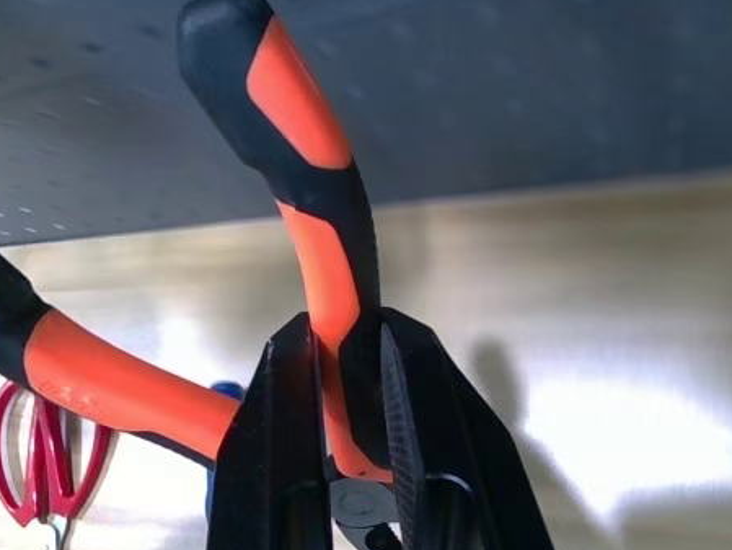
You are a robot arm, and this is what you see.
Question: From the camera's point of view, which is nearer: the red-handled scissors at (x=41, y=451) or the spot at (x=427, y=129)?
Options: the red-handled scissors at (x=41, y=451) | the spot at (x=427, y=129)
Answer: the spot at (x=427, y=129)

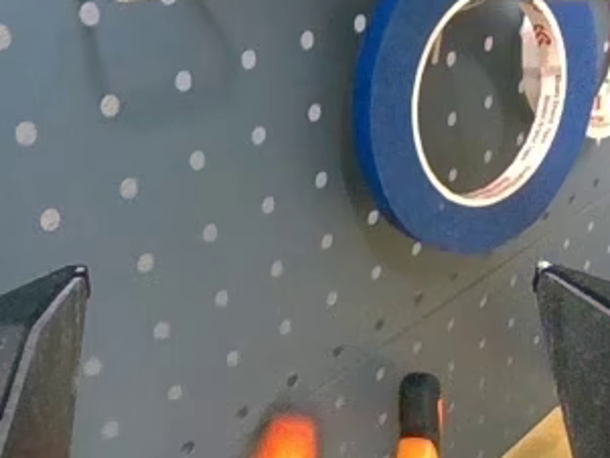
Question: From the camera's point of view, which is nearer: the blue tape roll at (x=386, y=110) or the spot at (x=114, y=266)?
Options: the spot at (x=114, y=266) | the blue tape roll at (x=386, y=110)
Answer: the spot at (x=114, y=266)

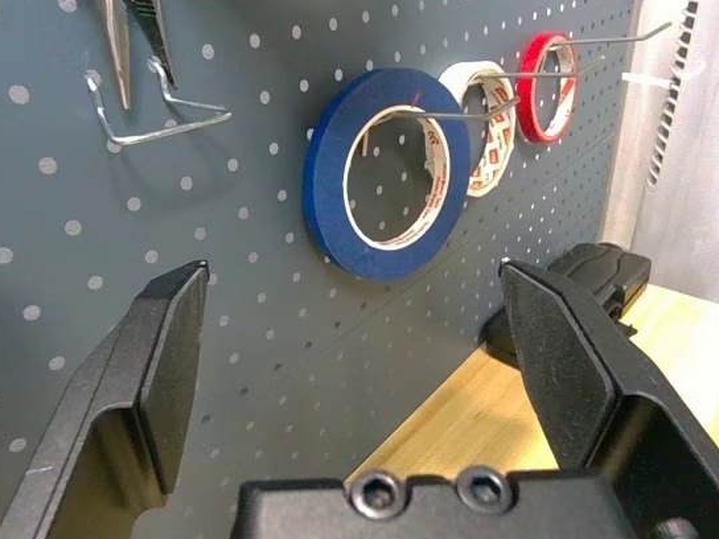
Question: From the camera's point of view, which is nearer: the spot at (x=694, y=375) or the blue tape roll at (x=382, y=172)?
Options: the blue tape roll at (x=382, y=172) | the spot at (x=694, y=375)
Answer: the blue tape roll at (x=382, y=172)

